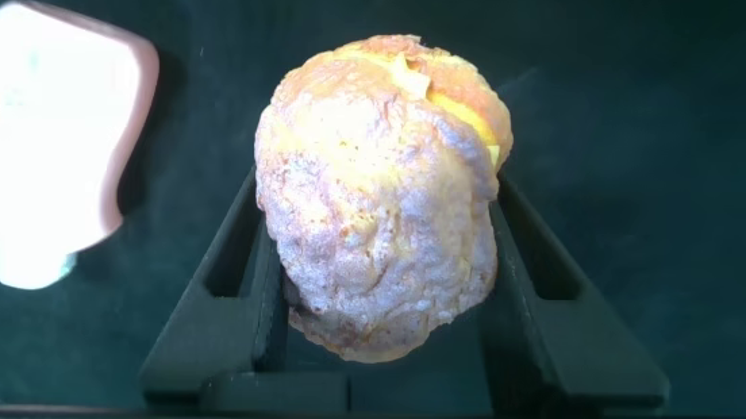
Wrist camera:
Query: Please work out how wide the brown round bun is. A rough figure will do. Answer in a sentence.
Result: The real-world width of the brown round bun is close to 5 cm.
